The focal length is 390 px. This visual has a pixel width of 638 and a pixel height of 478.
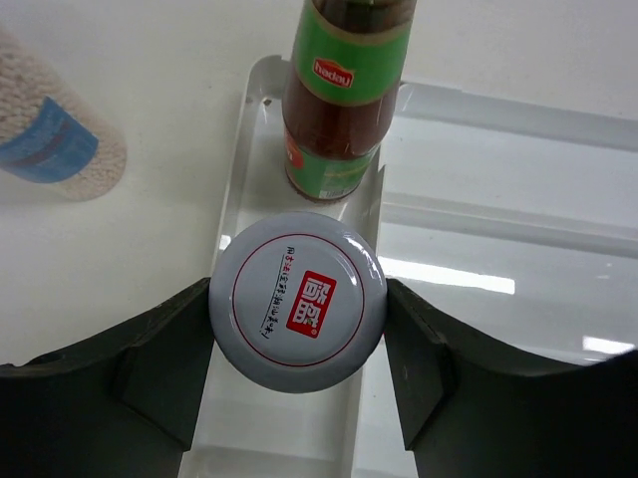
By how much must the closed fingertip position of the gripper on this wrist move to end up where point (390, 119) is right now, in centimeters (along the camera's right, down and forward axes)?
(4.0, -7.2, 2.3)

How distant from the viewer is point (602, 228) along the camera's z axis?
0.896ft

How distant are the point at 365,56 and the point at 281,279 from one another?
0.247ft

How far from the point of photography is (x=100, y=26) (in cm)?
28.3

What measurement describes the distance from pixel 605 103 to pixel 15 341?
0.450 m

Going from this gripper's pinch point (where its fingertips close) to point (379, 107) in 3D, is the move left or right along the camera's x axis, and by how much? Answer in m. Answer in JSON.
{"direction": "right", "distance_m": 0.031}

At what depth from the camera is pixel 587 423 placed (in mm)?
42

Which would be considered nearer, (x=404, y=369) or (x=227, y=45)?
(x=404, y=369)

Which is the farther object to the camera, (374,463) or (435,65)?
(435,65)

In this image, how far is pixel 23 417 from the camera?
5.3cm

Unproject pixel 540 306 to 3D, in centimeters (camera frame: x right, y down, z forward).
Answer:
(15.7, 4.2, 26.4)

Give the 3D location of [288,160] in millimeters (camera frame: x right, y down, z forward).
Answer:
(-13, -48, 222)

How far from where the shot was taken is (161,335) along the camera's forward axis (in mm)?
95

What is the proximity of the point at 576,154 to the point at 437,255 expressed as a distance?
0.132 meters

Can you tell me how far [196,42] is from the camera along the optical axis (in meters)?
0.285

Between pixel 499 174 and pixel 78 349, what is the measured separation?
0.277 metres

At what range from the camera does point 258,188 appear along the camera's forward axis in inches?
10.54

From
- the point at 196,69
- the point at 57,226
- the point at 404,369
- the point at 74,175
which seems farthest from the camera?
the point at 196,69

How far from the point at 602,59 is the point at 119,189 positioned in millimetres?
375

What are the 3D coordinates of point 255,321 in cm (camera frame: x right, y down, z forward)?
(-1.8, 2.5, 12.6)

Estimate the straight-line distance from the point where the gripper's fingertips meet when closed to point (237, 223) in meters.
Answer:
0.127

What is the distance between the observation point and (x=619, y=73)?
29.8cm

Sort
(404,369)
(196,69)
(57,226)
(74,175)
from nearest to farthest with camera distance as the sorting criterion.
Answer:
(404,369) → (74,175) → (57,226) → (196,69)

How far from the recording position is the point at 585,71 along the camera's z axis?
0.297m

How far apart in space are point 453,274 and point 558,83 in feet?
0.570

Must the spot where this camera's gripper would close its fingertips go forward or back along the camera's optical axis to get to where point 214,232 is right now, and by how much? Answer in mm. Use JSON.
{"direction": "forward", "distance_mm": 114}

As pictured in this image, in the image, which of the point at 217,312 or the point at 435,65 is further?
the point at 435,65
